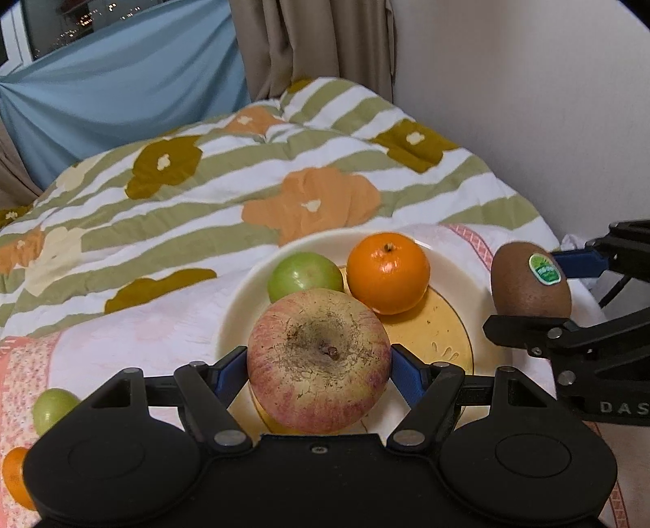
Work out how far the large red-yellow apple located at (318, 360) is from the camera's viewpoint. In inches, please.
4.8in
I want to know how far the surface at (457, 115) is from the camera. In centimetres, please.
88.9cm
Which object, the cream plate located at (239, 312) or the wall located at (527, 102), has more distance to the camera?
the wall
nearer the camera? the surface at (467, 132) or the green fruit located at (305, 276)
the green fruit located at (305, 276)
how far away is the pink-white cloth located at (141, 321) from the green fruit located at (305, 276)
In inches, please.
6.6in
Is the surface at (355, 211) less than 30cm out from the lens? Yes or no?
no
